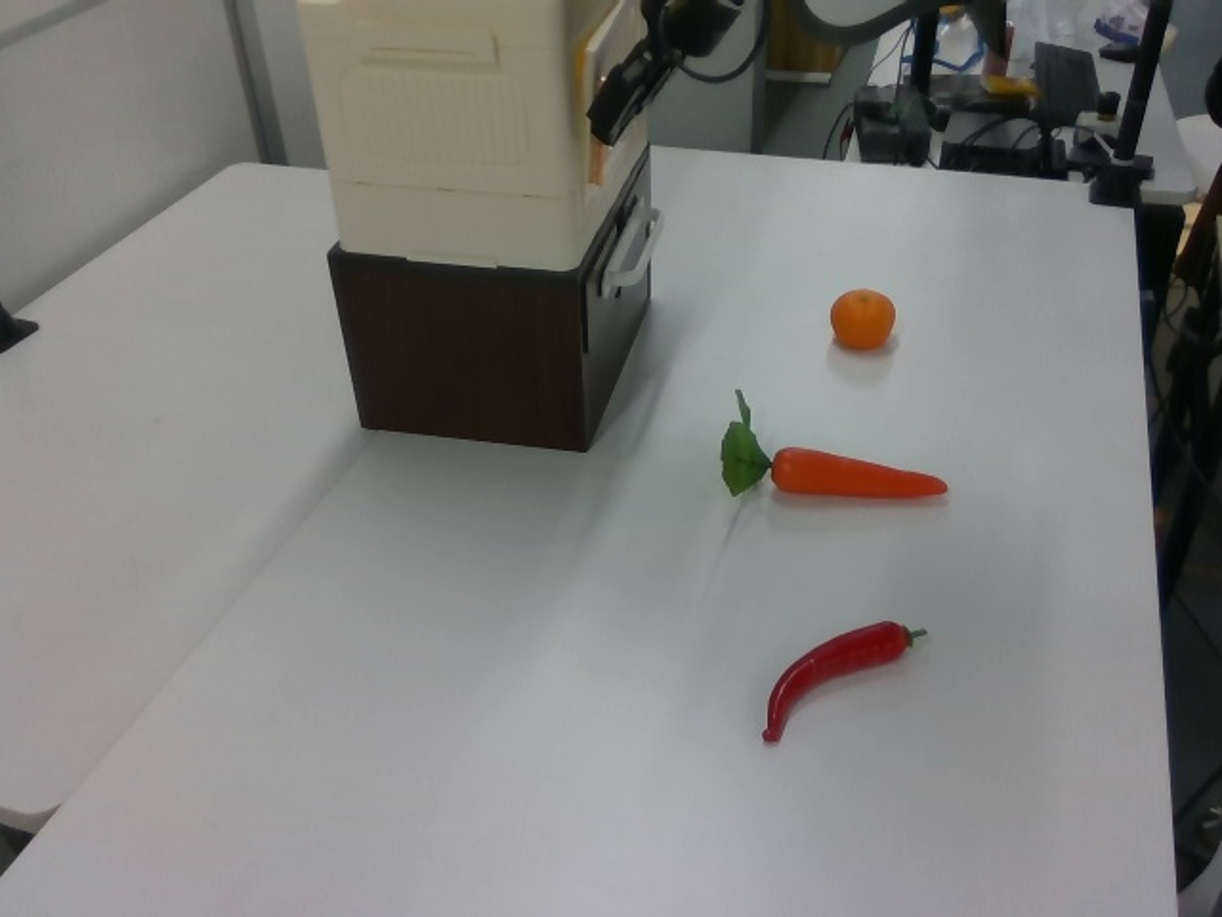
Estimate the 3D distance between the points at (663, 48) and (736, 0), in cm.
7.7
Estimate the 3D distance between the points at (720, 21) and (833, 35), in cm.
14.6
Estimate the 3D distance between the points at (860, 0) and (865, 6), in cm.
0.6
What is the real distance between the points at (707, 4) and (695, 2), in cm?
1.2
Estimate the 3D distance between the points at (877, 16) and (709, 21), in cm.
17.9
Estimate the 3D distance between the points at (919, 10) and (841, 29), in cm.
5.5
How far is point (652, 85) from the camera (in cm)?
101.9
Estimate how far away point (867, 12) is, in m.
0.823
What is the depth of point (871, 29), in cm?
83.9
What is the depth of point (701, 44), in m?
0.979
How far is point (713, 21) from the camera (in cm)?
96.3
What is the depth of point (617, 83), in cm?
98.8
